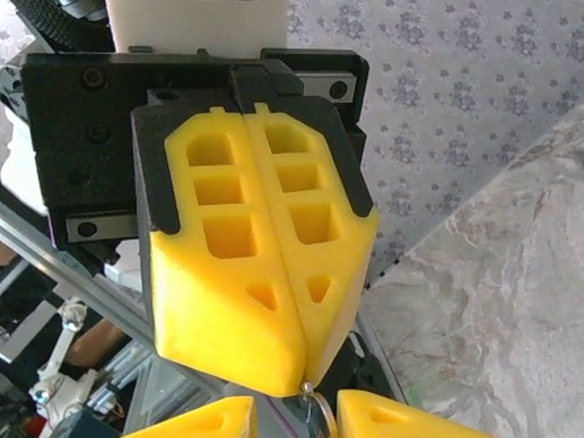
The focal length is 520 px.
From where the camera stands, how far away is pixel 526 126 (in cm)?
79.4

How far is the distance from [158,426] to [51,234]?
0.10 metres

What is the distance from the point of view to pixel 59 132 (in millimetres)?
137

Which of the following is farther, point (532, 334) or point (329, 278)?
point (532, 334)

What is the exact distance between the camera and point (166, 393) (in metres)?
1.02

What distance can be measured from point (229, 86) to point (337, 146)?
3.7cm

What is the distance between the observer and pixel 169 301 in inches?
4.10

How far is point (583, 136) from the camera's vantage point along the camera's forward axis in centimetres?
65.4

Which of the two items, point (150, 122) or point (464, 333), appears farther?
point (464, 333)

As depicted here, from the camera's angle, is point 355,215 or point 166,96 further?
point 166,96

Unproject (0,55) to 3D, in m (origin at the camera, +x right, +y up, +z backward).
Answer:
(-0.387, 0.217, -0.676)

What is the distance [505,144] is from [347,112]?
0.70 m

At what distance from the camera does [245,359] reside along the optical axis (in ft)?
0.33

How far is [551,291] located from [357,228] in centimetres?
48.2

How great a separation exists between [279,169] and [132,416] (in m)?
1.09

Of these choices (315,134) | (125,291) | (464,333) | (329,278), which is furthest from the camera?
(125,291)

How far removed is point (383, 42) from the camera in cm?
72.7

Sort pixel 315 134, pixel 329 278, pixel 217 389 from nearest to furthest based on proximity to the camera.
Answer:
1. pixel 329 278
2. pixel 315 134
3. pixel 217 389

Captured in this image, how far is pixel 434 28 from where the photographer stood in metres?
0.73

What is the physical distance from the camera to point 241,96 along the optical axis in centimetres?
13.1

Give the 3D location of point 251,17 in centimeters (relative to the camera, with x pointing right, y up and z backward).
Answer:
(-1.1, 5.7, -14.4)

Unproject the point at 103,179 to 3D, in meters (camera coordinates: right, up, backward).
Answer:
(-0.055, 0.012, -0.150)

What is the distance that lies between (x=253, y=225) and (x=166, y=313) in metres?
0.03
